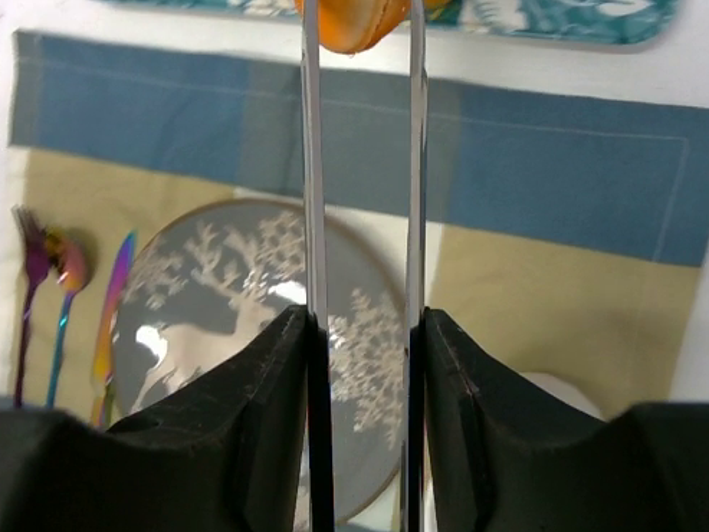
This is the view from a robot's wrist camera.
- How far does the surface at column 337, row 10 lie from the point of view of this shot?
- Somewhere near 18.3 centimetres.
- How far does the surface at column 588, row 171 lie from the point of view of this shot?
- Somewhere near 29.8 centimetres.
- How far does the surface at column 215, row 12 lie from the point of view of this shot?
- Somewhere near 35.8 centimetres.
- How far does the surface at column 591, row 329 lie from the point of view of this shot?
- Somewhere near 30.6 centimetres.
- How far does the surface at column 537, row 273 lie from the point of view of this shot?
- Somewhere near 31.2 centimetres.
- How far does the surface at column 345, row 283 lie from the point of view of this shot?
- Somewhere near 34.0 centimetres.
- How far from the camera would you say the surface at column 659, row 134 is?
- It's about 28.5 centimetres away.
